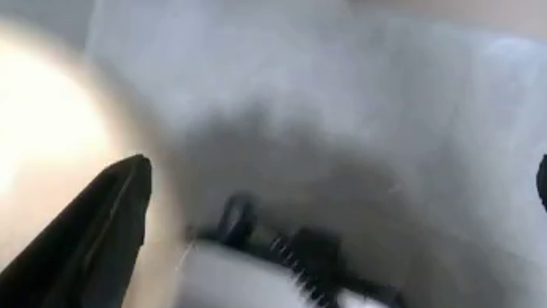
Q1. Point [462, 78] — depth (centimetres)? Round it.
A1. ~66 centimetres.

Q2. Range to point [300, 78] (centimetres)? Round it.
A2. ~73 centimetres.

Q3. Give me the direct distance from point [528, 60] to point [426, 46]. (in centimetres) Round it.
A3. ~13 centimetres.

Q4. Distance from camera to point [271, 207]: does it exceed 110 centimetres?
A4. No.

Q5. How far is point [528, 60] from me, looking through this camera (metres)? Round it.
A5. ~0.63 metres.

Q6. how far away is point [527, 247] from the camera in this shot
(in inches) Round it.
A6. ~25 inches.

